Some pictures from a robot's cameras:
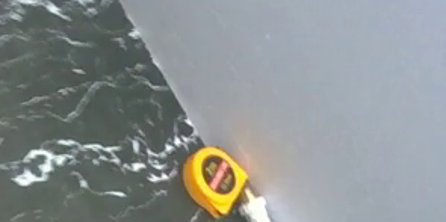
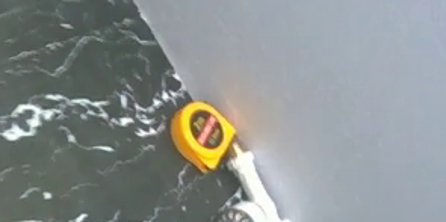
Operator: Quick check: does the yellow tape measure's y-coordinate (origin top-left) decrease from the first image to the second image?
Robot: Yes
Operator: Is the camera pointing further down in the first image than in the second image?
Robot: No
